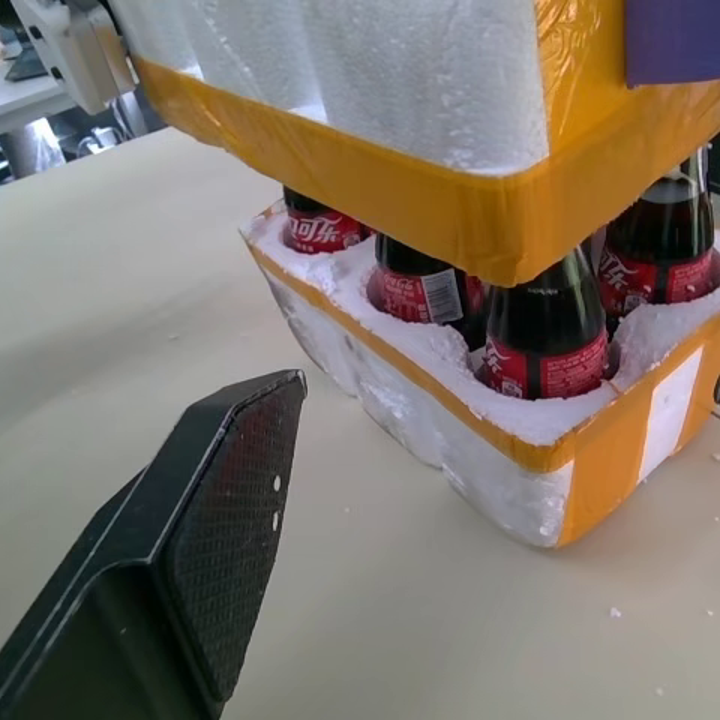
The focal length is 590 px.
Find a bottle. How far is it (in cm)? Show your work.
Pixel: (546, 338)
Edges: (488, 323), (603, 323)
Apparent span = 603 - 488 = 115 px
Physical span ~ 4.6 cm
Distance = focal length * physical span / apparent span = 590 * 4.6 / 115 = 23.6 cm
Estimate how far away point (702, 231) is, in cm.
26.0
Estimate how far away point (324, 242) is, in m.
0.342
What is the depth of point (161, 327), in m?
0.464
